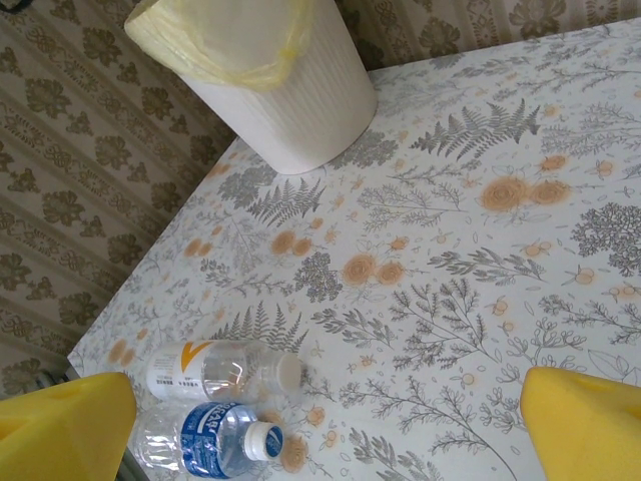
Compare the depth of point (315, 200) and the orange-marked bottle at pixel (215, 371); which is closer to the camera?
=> orange-marked bottle at pixel (215, 371)
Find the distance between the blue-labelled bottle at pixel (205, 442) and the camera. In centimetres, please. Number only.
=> 34.0
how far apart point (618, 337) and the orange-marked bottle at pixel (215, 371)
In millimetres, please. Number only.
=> 343
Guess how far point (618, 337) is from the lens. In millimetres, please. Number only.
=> 277
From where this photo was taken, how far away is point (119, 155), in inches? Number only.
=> 30.6
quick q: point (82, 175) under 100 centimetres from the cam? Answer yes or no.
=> yes
